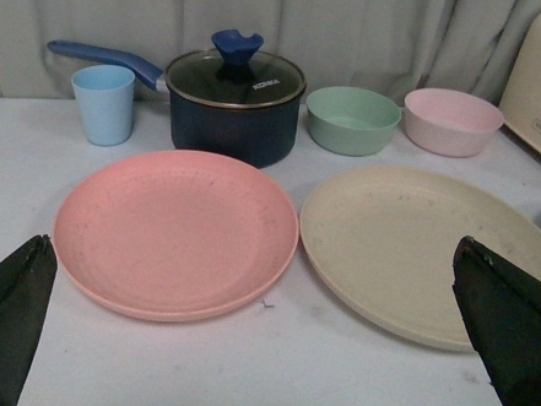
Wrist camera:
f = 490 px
**Would the pink plate at pixel (171, 234) have to move leftward in the picture to reach its centre?**
No

**To centre the pink plate at pixel (171, 234) in the shot, which way should the camera pan, left or right?**
Left

